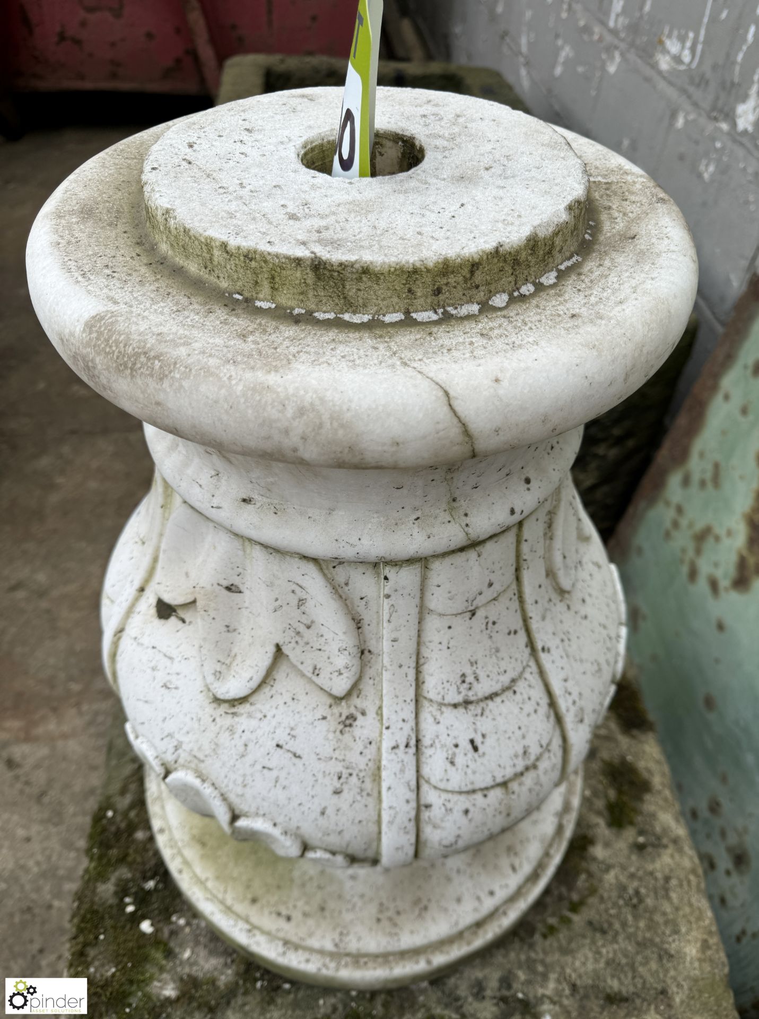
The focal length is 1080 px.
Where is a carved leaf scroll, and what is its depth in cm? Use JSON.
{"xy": [255, 607], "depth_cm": 62.4}
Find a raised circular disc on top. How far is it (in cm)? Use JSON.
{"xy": [366, 223], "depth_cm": 54.3}
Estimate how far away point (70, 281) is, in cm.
53.8
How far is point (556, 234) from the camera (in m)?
0.558
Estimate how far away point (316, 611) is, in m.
0.605
